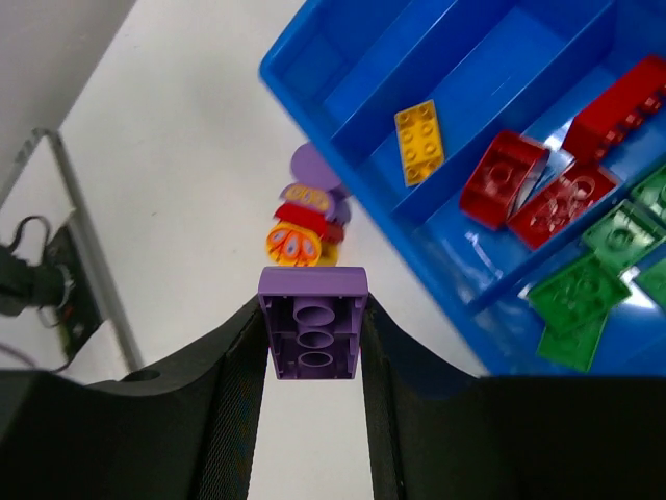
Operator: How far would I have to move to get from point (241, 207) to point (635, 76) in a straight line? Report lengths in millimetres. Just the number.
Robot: 357
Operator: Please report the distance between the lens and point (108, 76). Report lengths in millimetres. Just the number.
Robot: 635
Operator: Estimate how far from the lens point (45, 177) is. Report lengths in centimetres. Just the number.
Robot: 69.8
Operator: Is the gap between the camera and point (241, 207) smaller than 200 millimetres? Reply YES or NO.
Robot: NO
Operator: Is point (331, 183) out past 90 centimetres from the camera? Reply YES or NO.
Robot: NO
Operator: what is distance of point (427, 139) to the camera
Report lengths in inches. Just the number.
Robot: 12.6
